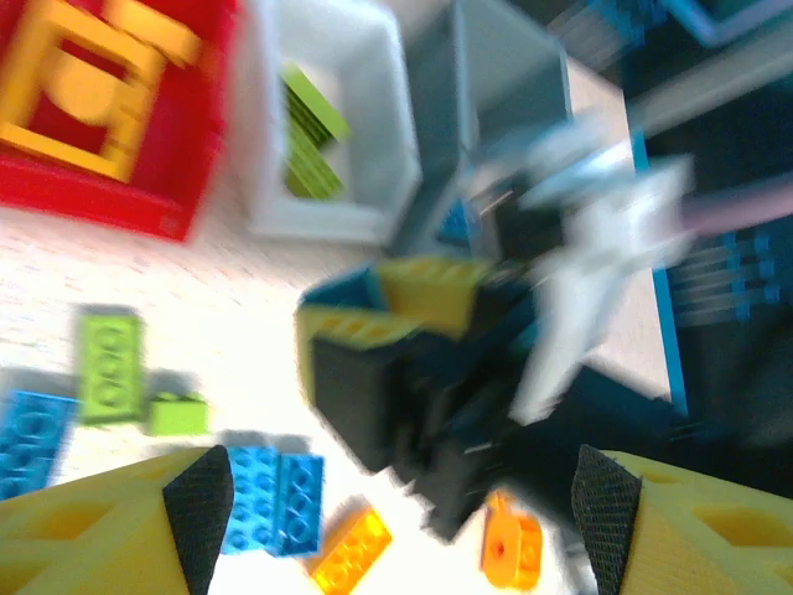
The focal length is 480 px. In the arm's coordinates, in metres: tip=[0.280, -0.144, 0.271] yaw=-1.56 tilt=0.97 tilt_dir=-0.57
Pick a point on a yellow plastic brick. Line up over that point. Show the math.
Yellow plastic brick: pixel (359, 542)
Spot straight below the gripper: (139, 447)
Error right in the picture: about 0.149 m
Error up in the picture: about -0.065 m
Picture right, in the arm's axes = (cos(yaw), sin(yaw)) = (cos(-1.56), sin(-1.56)) = (0.011, -1.000)
Picture up, in the arm's axes = (-sin(yaw), cos(yaw)) = (1.000, 0.011)
Move = error right * picture right + error up * picture up = 0.149 * (0.011, -1.000) + (-0.065) * (1.000, 0.011) = (-0.063, -0.150) m
Goal = tip + move = (0.280, -0.144) + (-0.063, -0.150) = (0.217, -0.294) m
Distance to move = sqrt((-0.063)^2 + (-0.150)^2) = 0.163 m
Lined up to begin with (within 0.02 m)? 0.163 >= 0.02, so no
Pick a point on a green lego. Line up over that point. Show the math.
Green lego: pixel (175, 415)
Spot straight below the gripper: (139, 447)
Error right in the picture: about 0.011 m
Error up in the picture: about 0.018 m
Picture right, in the arm's axes = (cos(yaw), sin(yaw)) = (cos(-1.56), sin(-1.56)) = (0.011, -1.000)
Picture up, in the arm's axes = (-sin(yaw), cos(yaw)) = (1.000, 0.011)
Move = error right * picture right + error up * picture up = 0.011 * (0.011, -1.000) + 0.018 * (1.000, 0.011) = (0.018, -0.011) m
Goal = tip + move = (0.280, -0.144) + (0.018, -0.011) = (0.298, -0.155) m
Distance to move = sqrt(0.018^2 + (-0.011)^2) = 0.021 m
Lined up to begin with (within 0.02 m)? 0.021 >= 0.02, so no
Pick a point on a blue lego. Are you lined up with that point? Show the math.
Blue lego: pixel (37, 420)
Spot straight below the gripper: (139, 447)
Error right in the picture: about -0.054 m
Error up in the picture: about 0.014 m
Picture right, in the arm's axes = (cos(yaw), sin(yaw)) = (cos(-1.56), sin(-1.56)) = (0.011, -1.000)
Picture up, in the arm's axes = (-sin(yaw), cos(yaw)) = (1.000, 0.011)
Move = error right * picture right + error up * picture up = -0.054 * (0.011, -1.000) + 0.014 * (1.000, 0.011) = (0.013, 0.054) m
Goal = tip + move = (0.280, -0.144) + (0.013, 0.054) = (0.293, -0.090) m
Distance to move = sqrt(0.013^2 + 0.054^2) = 0.056 m
Lined up (within 0.02 m)? 0.056 >= 0.02, so no
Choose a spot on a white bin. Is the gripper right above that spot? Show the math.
White bin: pixel (345, 44)
Spot straight below the gripper: (139, 447)
Error right in the picture: about 0.101 m
Error up in the picture: about 0.326 m
Picture right, in the arm's axes = (cos(yaw), sin(yaw)) = (cos(-1.56), sin(-1.56)) = (0.011, -1.000)
Picture up, in the arm's axes = (-sin(yaw), cos(yaw)) = (1.000, 0.011)
Move = error right * picture right + error up * picture up = 0.101 * (0.011, -1.000) + 0.326 * (1.000, 0.011) = (0.327, -0.097) m
Goal = tip + move = (0.280, -0.144) + (0.327, -0.097) = (0.607, -0.241) m
Distance to move = sqrt(0.327^2 + (-0.097)^2) = 0.341 m
Lined up (within 0.02 m)? 0.341 >= 0.02, so no
